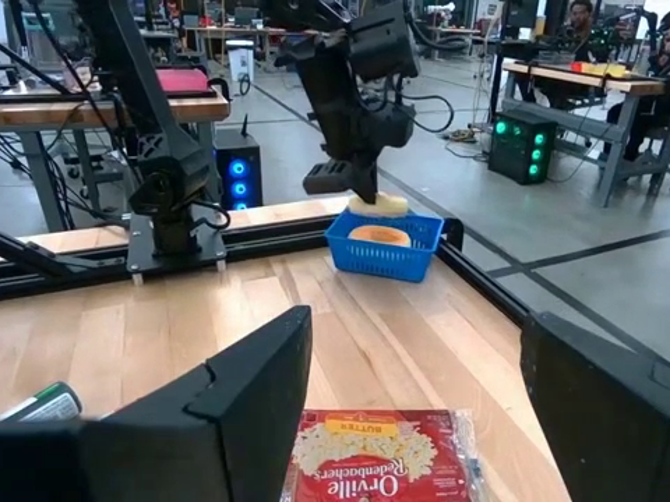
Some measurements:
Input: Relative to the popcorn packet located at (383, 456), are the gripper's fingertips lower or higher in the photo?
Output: higher
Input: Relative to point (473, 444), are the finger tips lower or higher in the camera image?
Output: higher
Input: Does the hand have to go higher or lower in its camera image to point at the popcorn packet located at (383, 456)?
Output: down
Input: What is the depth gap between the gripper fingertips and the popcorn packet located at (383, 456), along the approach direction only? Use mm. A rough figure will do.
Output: 190
